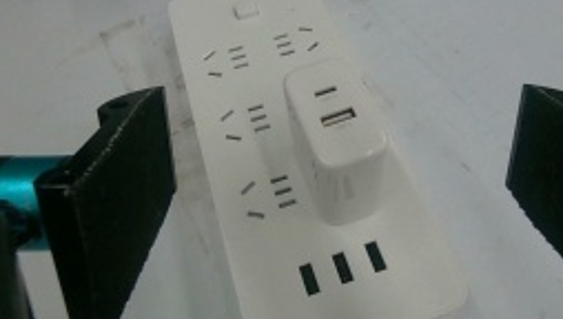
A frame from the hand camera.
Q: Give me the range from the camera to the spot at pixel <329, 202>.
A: 0.186 m.
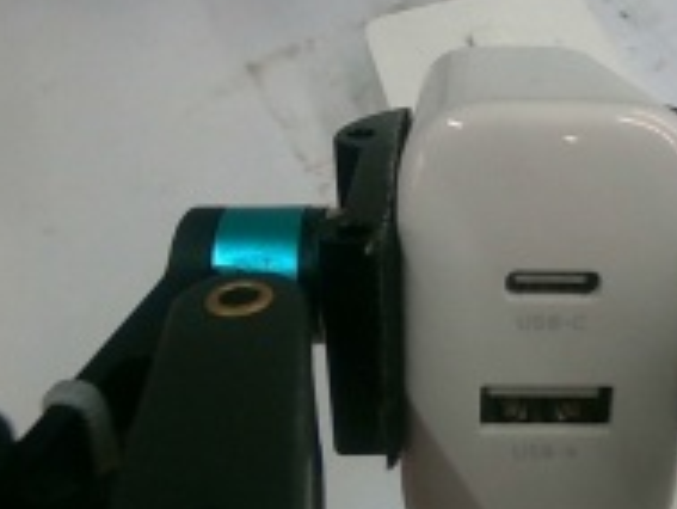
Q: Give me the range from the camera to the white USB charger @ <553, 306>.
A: 0.087 m.
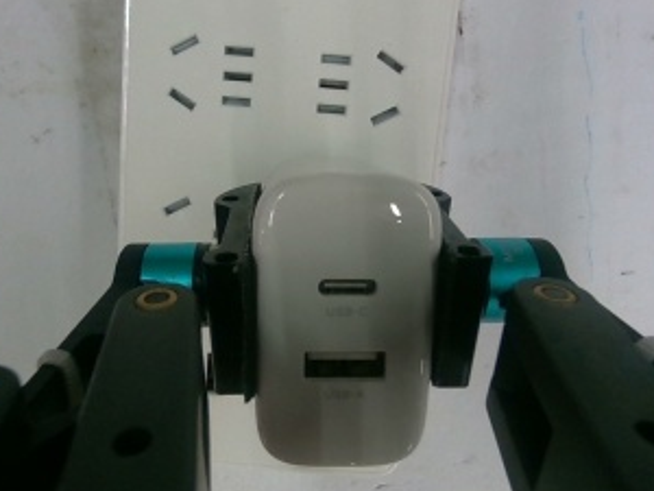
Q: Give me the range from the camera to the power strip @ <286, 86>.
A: 0.122 m.
